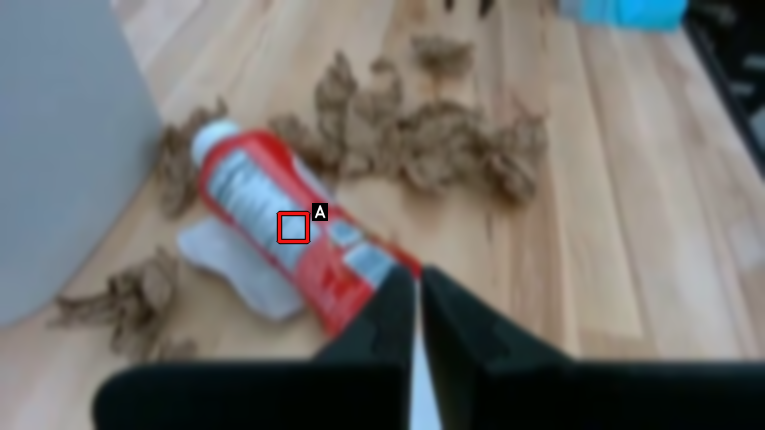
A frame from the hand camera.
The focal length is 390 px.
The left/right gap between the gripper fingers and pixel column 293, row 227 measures 6.1 centimeters to the left.
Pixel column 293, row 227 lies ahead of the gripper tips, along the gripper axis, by 10.1 centimeters.
